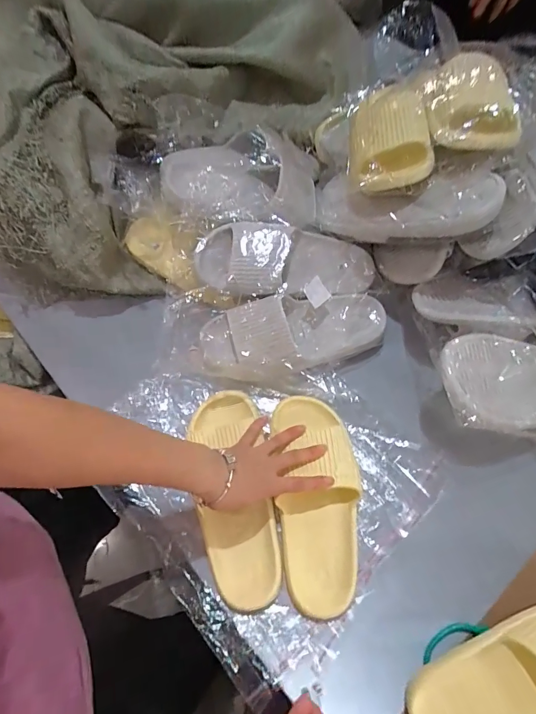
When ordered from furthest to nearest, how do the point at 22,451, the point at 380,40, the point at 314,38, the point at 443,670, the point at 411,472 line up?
the point at 314,38, the point at 380,40, the point at 411,472, the point at 443,670, the point at 22,451

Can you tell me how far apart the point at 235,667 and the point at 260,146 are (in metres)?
0.679

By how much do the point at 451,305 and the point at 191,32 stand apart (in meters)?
0.619

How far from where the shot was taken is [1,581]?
310mm

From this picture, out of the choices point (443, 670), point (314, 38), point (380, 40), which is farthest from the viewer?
point (314, 38)

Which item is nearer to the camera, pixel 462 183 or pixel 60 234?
pixel 462 183

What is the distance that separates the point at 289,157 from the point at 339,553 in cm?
56.9

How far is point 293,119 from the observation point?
0.705 meters

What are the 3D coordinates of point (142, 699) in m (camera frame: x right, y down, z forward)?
(-0.205, 0.561, 0.625)

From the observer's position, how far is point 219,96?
70.9 centimetres

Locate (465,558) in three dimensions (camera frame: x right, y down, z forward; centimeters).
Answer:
(24.2, 24.7, 46.8)

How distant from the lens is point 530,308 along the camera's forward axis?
0.532 metres

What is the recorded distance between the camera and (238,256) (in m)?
0.515

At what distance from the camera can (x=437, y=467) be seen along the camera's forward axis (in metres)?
0.497

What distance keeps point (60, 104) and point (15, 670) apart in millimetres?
726

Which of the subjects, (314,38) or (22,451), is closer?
(22,451)

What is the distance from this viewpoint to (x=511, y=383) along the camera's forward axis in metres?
0.461

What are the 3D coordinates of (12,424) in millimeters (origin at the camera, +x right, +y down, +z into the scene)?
(-169, 44, 253)

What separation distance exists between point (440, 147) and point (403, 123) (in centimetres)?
5.8

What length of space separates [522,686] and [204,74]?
92.0 centimetres

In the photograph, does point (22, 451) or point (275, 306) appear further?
point (275, 306)

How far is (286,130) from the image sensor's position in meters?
0.672

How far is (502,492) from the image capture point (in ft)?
1.607
